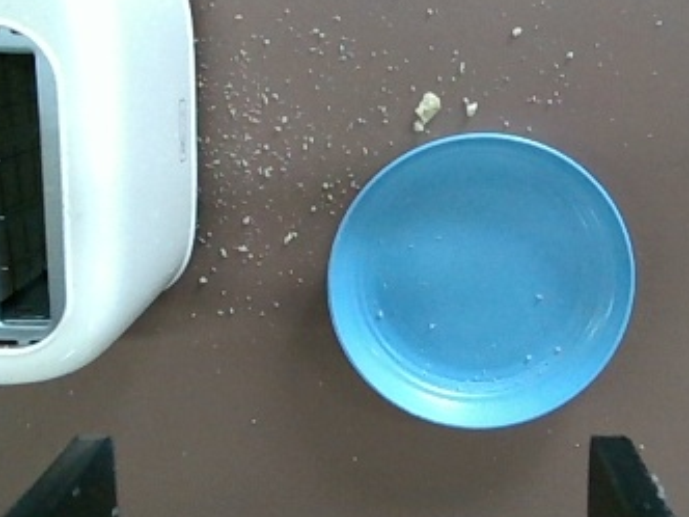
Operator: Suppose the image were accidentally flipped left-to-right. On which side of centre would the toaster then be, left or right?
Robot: Right.
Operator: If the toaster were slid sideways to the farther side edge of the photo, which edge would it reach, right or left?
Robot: Right.
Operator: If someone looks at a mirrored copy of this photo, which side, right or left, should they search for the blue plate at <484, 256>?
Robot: Left.
